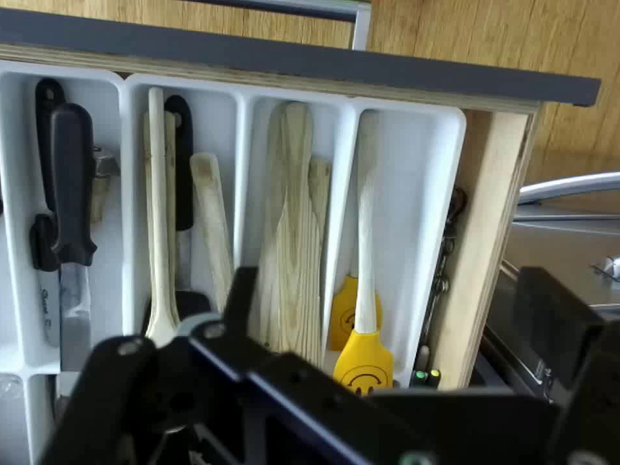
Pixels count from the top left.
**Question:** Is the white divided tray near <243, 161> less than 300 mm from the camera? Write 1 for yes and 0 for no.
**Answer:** 0

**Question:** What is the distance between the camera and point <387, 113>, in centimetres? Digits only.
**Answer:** 42.0

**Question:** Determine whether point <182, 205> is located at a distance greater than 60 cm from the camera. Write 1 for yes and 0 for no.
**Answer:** 0

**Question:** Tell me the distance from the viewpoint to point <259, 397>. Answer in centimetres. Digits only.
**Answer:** 9.0

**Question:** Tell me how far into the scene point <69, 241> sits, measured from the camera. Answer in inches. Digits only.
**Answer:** 15.1

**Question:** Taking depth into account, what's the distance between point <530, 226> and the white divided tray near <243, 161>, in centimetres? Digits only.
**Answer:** 43.3

